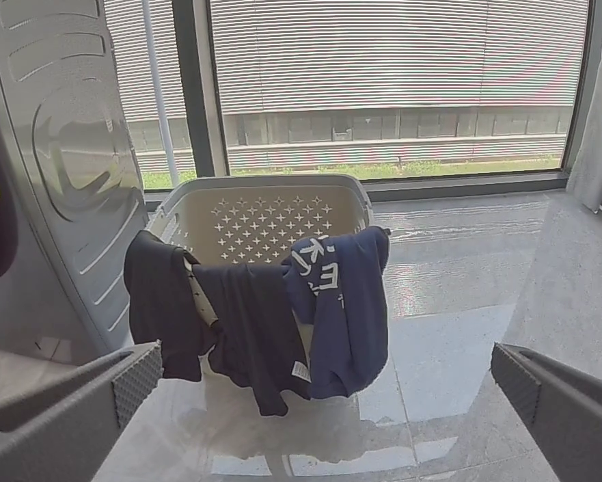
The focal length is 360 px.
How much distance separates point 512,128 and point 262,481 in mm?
1403

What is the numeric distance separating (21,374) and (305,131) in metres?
1.125

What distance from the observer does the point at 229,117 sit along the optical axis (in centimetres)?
120.5

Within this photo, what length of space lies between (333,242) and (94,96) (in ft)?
1.911

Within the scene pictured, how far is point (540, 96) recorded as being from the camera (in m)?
1.143

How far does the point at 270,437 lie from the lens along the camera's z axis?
0.635 m

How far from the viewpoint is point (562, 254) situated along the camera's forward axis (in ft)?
3.149

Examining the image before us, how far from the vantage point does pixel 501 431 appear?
58.6cm

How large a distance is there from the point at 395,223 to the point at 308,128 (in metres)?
0.456

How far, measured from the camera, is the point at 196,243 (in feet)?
2.526

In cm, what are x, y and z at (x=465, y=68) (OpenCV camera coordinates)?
(59.3, -60.1, 109.1)

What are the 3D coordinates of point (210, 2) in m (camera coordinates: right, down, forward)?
(-0.304, -0.756, 0.965)

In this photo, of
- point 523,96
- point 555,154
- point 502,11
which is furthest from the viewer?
point 555,154

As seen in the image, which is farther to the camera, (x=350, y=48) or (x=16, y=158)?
(x=350, y=48)

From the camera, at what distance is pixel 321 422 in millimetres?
654

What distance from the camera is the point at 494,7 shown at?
0.954m

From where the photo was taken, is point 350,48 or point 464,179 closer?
point 350,48

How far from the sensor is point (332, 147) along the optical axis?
1276 mm

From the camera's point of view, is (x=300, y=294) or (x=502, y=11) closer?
(x=300, y=294)

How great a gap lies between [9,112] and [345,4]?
99.1cm

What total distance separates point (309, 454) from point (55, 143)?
705 mm

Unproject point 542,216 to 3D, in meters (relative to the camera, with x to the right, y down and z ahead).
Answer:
(0.872, -0.059, 1.134)

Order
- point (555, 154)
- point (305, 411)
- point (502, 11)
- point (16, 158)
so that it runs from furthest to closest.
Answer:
point (555, 154) > point (502, 11) > point (305, 411) > point (16, 158)
